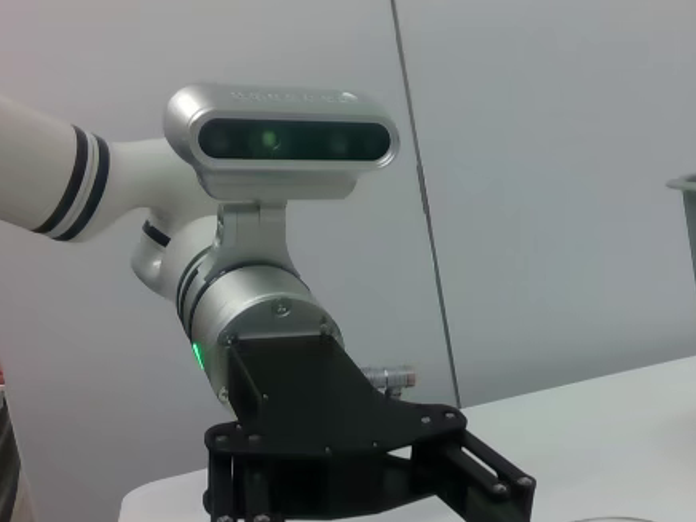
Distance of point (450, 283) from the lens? Around 90.4 centimetres.
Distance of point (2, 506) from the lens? Around 243.3 centimetres.
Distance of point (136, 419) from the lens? Around 90.7 centimetres.
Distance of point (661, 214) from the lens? Around 90.8 centimetres.
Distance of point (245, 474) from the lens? Around 34.3 centimetres.
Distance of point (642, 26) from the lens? Around 87.8 centimetres.
